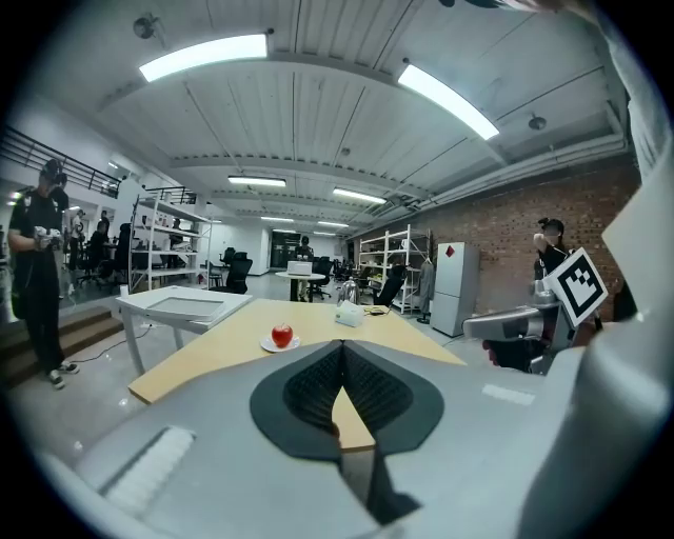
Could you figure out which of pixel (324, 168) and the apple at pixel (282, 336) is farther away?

Pixel (324, 168) is the farther one.

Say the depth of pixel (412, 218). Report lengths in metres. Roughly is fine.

4.04 metres.

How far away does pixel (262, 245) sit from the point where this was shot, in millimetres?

It's roughly 5376 millimetres from the lens.

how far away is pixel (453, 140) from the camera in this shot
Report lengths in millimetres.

1563 millimetres from the camera.

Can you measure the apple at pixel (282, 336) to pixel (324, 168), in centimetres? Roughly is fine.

Somewhere around 297 centimetres.

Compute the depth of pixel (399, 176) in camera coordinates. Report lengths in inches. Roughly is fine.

Roughly 111 inches from the viewpoint.

